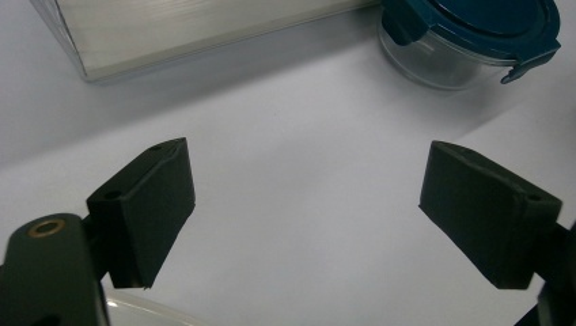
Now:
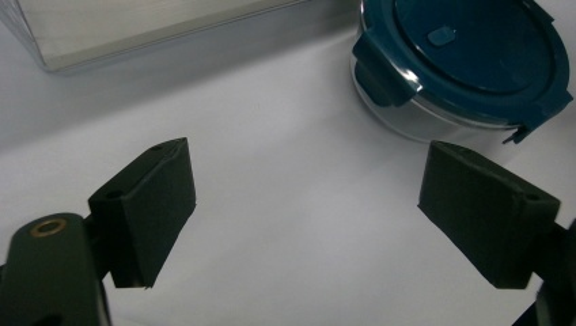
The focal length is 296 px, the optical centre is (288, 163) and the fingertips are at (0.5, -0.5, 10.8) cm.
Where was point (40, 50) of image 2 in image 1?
[82, 63]
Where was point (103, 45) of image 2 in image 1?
[138, 58]
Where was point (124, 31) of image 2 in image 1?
[157, 46]
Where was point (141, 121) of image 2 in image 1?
[169, 126]
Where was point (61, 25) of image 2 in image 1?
[101, 40]
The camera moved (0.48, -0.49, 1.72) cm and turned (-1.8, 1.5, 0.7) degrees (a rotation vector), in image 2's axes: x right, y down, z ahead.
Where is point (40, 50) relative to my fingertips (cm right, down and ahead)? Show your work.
Match in image 1: (82, 63)
Lens distortion: small
Corrected for the turn = (82, 63) rotated by (1.8, -1.5, -0.7) degrees = (67, 53)
Parallax in x = 67 - 40 = 27 px
Pixels from centre = 67 - 288 = -221 px
Depth = (focal length * move right - pixels from centre * move ahead) / parallax = (296 * 0.48 - (-221) * 1.72) / 27 = (142.08 - (-380.12)) / 27 = 522.2 / 27 = 19.3 cm
Right of the camera: about -16.4 cm
Down from the camera: about -7.4 cm
From the fingertips = (right, down, depth) - fingertips = (-16.4, -7.4, 19.3) - (0.5, -0.5, 10.8) = (-16.9, -6.9, 8.5) cm
Would closing now pinch that exact spot? no
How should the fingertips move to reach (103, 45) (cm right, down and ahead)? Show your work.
Match in image 1: (138, 58)
Lens distortion: small
Corrected for the turn = (138, 58) rotated by (1.8, -1.5, -0.7) degrees = (125, 48)
Parallax in x = 125 - 103 = 22 px
Pixels from centre = 125 - 288 = -163 px
Depth = (focal length * move right - pixels from centre * move ahead) / parallax = (296 * 0.48 - (-163) * 1.72) / 22 = (142.08 - (-280.36)) / 22 = 422.44 / 22 = 19.2 cm
Right of the camera = (x - centre x) * depth / focal length = (103 - 288) * 19.2 / 296 = -12.0 cm
Down from the camera = (y - centre y) * depth / focal length = (45 - 163) * 19.2 / 296 = -7.7 cm
From the fingertips = (right, down, depth) - fingertips = (-12.0, -7.7, 19.2) - (0.5, -0.5, 10.8) = (-12.5, -7.2, 8.4) cm
Would closing now pinch that exact spot? no
